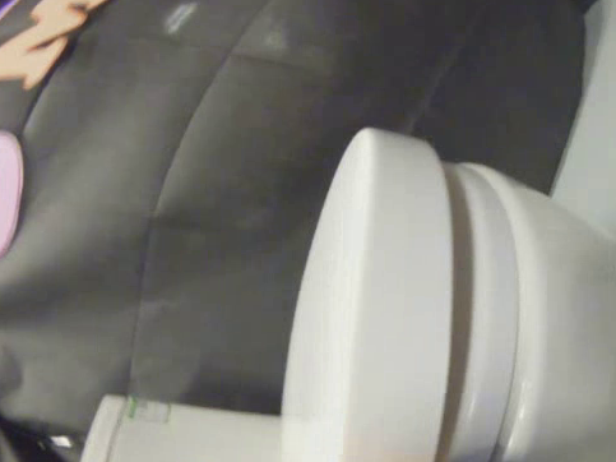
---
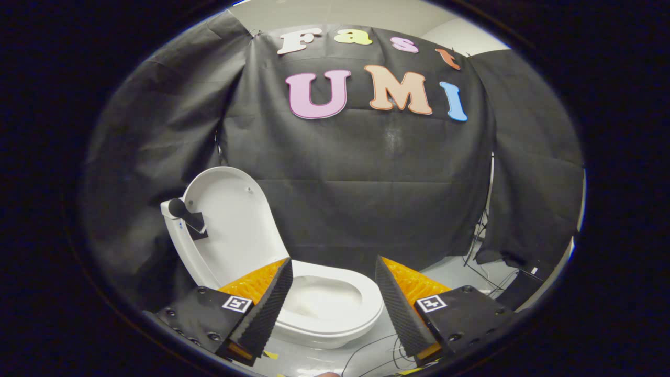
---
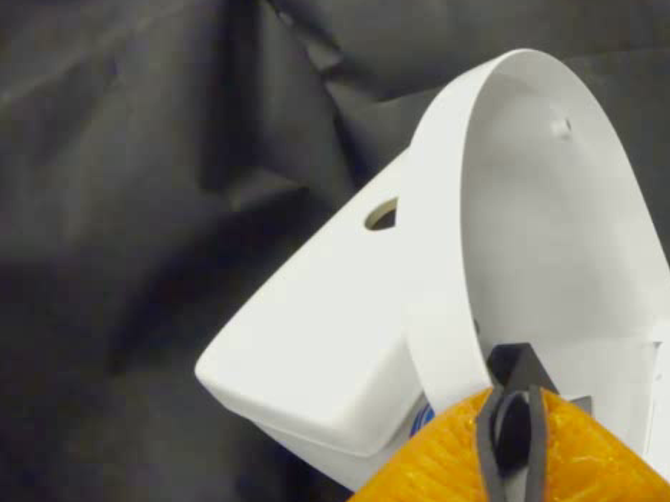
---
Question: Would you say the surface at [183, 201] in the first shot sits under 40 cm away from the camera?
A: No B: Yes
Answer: A

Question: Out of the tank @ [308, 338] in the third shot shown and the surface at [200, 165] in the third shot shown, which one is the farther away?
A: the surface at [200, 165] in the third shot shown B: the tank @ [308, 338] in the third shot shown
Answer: A

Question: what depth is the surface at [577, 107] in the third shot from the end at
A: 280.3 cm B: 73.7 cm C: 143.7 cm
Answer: B

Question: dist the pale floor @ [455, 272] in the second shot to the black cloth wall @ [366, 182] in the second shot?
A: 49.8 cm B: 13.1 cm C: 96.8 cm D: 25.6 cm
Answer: C

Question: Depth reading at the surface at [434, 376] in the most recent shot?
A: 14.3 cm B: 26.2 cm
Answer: A

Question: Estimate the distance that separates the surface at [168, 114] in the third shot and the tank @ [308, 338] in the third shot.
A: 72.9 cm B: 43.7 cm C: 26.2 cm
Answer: C

